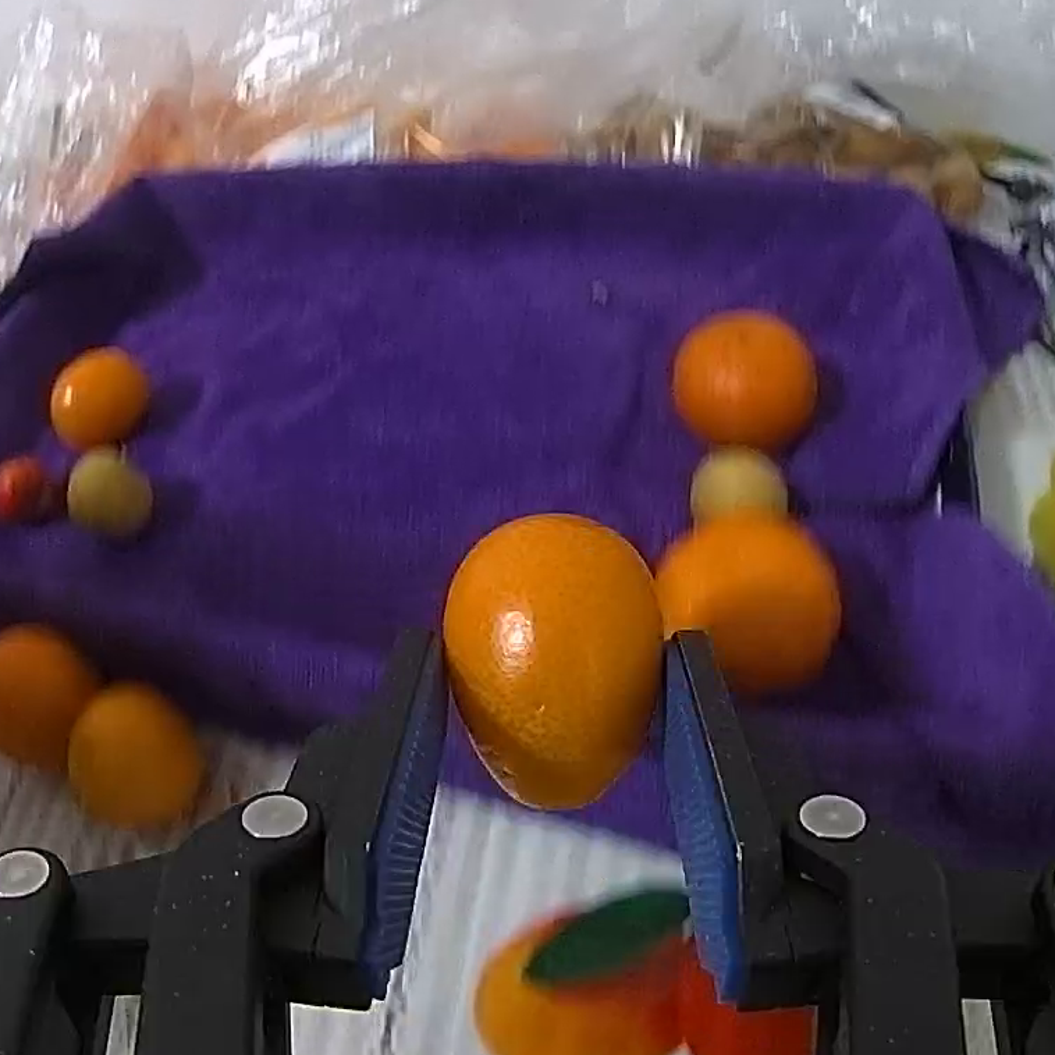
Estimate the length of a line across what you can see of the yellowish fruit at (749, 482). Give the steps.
Actual size ≈ 2.3 cm
Opposite edges: (691, 488), (782, 479)
Size in the image = √((782 - 691)² + (488 - 479)²) = 91 px
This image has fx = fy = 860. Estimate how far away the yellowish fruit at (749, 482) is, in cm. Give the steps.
Depth = focal length × actual size / size in the image = 860 × 2.3 / 91 = 21.7 cm
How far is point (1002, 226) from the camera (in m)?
0.298
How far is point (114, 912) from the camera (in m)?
0.064
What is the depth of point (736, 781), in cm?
8.4
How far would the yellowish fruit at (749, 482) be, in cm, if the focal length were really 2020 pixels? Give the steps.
Depth = focal length × actual size / size in the image = 2020 × 2.3 / 91 = 51.1 cm
